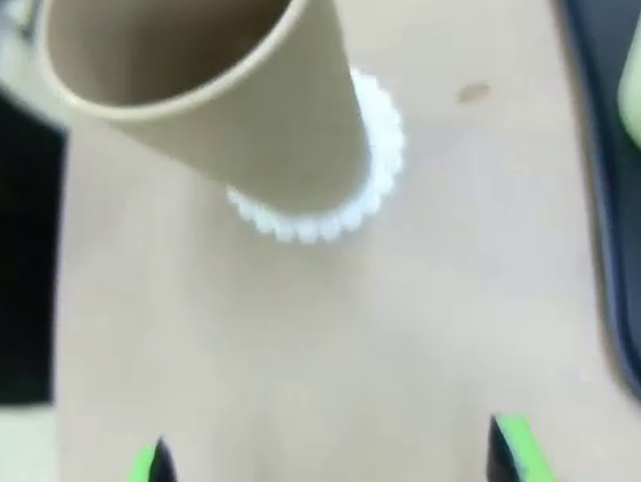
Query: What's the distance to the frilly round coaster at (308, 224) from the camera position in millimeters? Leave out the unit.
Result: 286
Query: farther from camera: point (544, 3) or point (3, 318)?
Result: point (3, 318)
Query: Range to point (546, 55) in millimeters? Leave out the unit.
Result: 276
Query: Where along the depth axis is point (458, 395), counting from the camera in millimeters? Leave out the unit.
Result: 255
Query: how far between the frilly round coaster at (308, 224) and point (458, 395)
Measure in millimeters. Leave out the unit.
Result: 109
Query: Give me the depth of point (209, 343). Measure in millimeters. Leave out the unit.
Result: 287
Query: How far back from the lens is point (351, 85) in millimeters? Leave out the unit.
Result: 206
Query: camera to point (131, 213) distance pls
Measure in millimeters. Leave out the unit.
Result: 312
